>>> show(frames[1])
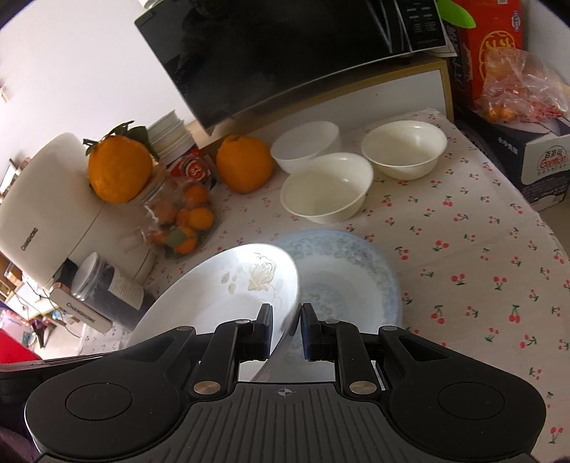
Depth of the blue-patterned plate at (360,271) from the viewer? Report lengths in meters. 0.236 m
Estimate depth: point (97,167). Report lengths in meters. 0.270 m
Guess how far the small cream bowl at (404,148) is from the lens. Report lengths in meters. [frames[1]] 0.326 m
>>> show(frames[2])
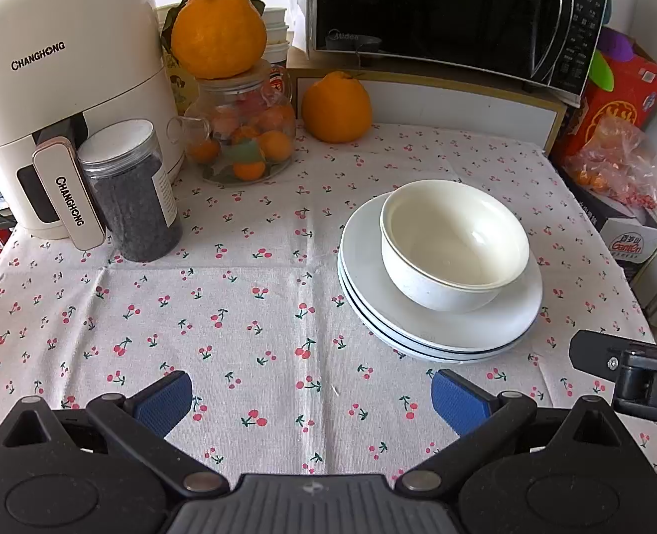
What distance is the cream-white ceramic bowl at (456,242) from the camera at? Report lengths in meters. 0.292 m
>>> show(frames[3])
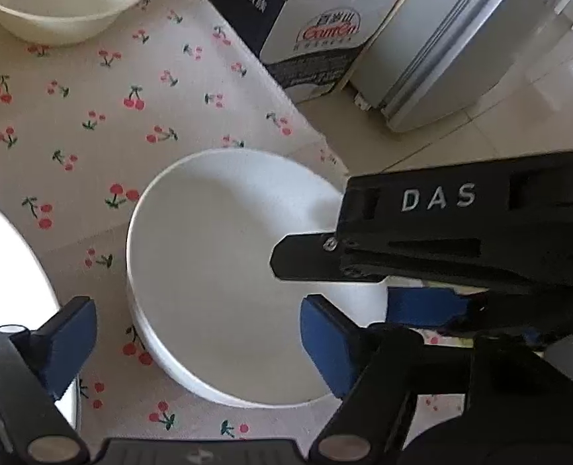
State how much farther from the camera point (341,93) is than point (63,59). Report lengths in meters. 0.589 m
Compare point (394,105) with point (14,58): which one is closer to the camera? Point (14,58)
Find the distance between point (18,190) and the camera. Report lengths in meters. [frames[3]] 0.201 m
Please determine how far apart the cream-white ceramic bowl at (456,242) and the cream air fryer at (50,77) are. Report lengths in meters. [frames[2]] 0.372 m
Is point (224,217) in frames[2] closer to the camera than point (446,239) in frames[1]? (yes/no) No
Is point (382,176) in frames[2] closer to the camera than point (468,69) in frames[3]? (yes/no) Yes
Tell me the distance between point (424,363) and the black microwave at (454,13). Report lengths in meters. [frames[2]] 0.436 m
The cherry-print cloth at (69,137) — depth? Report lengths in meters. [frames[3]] 0.226 m
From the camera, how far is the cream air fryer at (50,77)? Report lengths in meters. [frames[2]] 0.216 m
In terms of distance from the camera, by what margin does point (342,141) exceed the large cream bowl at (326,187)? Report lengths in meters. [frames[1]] 0.074 m
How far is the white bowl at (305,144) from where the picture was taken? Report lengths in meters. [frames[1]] 0.400 m
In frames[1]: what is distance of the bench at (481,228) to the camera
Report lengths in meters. 0.220 m
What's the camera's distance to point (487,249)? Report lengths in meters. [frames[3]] 0.108 m
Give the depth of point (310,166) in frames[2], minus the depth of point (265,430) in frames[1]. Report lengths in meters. 0.384 m
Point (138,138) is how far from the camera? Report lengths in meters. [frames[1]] 0.321 m
